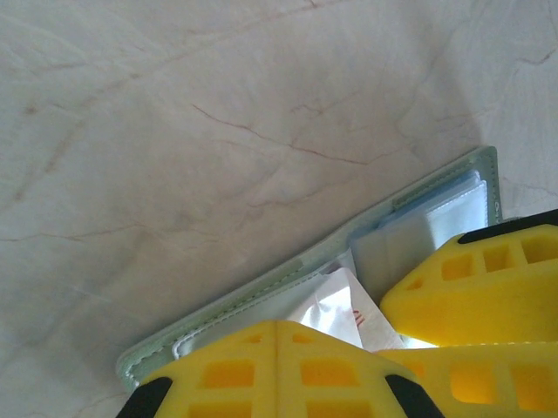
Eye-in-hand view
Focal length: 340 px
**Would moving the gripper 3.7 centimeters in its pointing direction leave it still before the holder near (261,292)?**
No

